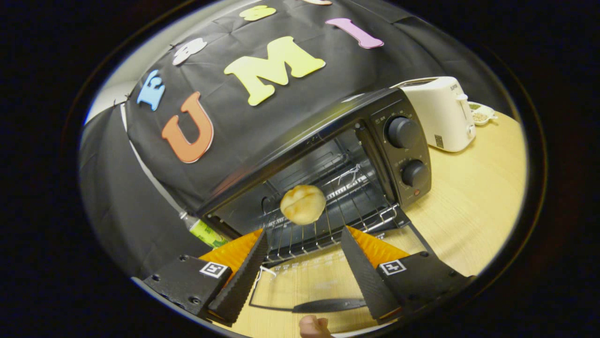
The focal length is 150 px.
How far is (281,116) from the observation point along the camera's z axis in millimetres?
497

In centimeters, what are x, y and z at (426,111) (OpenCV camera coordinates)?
(23.2, -13.7, 19.4)

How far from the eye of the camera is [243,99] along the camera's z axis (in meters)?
0.490

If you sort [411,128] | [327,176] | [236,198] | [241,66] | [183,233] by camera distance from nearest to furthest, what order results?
[411,128] < [236,198] < [327,176] < [241,66] < [183,233]

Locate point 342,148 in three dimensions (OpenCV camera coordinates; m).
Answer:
(0.090, -0.070, 0.339)

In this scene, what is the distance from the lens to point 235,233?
0.676 ft

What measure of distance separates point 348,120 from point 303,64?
52.6 centimetres

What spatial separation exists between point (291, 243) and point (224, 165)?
475 millimetres

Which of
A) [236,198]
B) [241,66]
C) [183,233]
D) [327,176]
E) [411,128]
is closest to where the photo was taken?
[411,128]

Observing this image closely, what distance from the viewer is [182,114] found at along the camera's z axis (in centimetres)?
49.6

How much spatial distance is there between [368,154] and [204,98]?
0.701m

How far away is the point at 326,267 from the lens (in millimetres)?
200

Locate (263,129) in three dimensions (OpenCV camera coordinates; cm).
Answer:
(-14.4, -18.8, 51.4)

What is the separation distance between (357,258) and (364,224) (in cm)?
11.6

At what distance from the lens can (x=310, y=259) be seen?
0.765 ft

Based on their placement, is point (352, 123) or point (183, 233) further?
point (183, 233)

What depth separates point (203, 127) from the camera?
1.703 feet

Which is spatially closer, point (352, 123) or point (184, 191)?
point (352, 123)

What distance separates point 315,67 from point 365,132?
19.95 inches

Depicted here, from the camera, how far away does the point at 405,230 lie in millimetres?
176

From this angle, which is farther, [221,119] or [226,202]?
[221,119]

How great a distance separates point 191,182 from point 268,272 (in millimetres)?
610

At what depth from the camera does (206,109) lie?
49.9 cm
